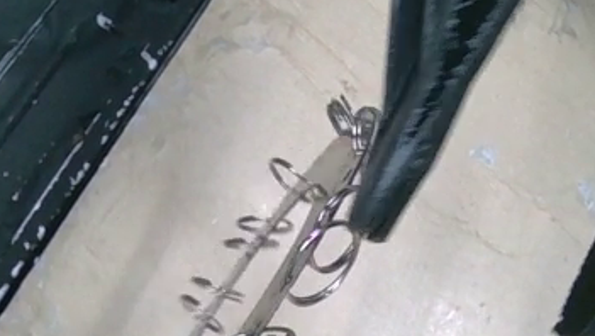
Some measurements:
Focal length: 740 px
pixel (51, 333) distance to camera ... 12.8 inches.
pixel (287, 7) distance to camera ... 17.4 inches.
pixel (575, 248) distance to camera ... 16.8 inches.
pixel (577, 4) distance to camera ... 20.2 inches.
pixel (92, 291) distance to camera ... 13.3 inches.
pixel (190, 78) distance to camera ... 15.8 inches.
